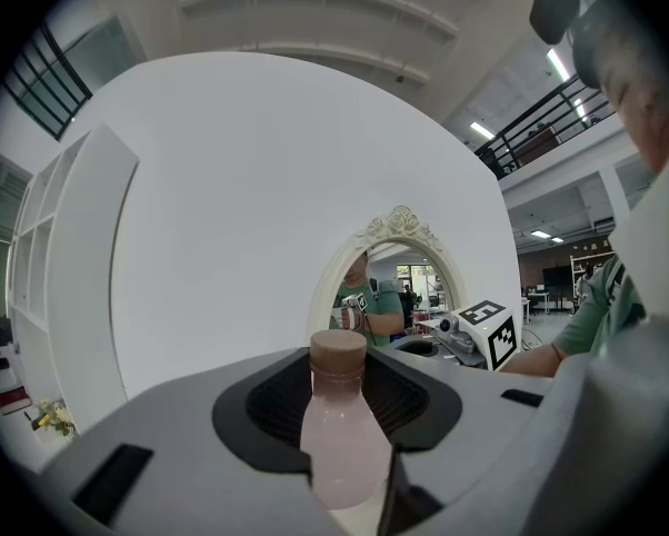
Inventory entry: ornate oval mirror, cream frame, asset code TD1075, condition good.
Which is closer: the spot at 446,140, the spot at 416,176?
Answer:
spot at 416,176
Is the brown cap at 338,348 nearer the camera than the spot at 210,254, or is it the reverse?
Answer:
brown cap at 338,348
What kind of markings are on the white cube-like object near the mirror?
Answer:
It has black-and-white square marker patterns on its faces.
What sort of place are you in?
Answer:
You are in a bright indoor space with white walls, an upper level with black railings, and an open work area in the background.
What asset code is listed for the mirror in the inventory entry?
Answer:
TD1075
Range to the spot at 357,261 in centimeters? Number only.
Answer:
42.2
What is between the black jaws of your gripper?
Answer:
A bottle with pale pink contents and a wood-coloured cap is between the jaws.
